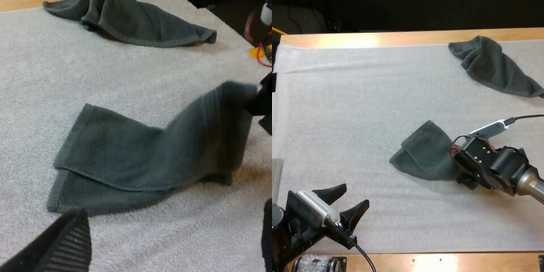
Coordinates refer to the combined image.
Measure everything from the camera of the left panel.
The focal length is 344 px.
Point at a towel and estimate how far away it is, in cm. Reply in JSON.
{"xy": [143, 153], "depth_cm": 48.6}
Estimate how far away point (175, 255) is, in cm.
40.0
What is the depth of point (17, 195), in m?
0.402
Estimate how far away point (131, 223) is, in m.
0.413
